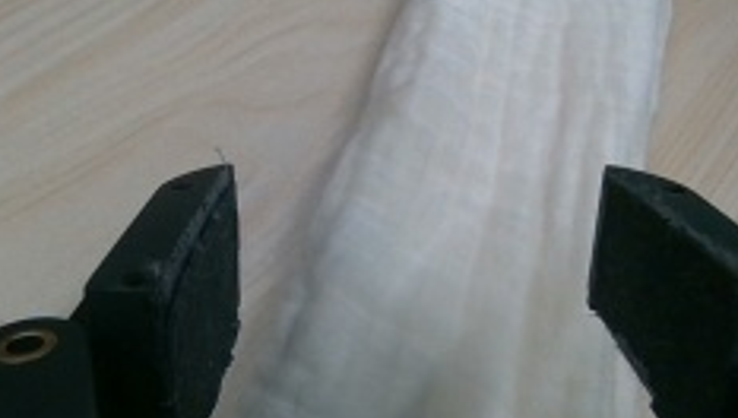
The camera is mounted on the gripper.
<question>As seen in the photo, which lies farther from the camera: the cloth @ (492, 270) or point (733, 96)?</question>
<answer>point (733, 96)</answer>
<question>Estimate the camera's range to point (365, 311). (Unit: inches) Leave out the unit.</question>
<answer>5.9</answer>
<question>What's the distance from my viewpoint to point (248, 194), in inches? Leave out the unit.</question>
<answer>6.3</answer>
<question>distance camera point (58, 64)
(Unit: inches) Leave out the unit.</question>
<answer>6.8</answer>
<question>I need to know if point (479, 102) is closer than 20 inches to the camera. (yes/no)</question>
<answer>yes</answer>
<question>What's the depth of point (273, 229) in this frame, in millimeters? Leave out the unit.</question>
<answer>156</answer>
